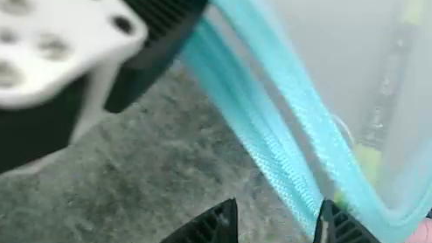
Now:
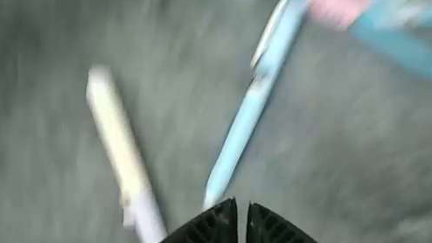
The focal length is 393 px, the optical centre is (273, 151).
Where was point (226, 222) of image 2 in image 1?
on the gripper
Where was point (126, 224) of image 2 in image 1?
out of view
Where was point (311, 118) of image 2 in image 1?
out of view
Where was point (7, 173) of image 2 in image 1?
out of view
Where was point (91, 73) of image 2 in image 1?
out of view
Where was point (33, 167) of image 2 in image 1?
out of view
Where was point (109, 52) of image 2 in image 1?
hidden
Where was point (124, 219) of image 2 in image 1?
out of view
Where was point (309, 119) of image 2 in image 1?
out of view
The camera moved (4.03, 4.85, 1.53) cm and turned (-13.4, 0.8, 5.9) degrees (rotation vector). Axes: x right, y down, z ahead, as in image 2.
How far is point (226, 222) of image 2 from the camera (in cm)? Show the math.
Match in image 1: it moves with the camera, so can't triangulate
Depth by eye: about 11.8 cm
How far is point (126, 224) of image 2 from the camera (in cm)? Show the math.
Match in image 1: out of view, so can't triangulate
Depth by eye: about 21.3 cm
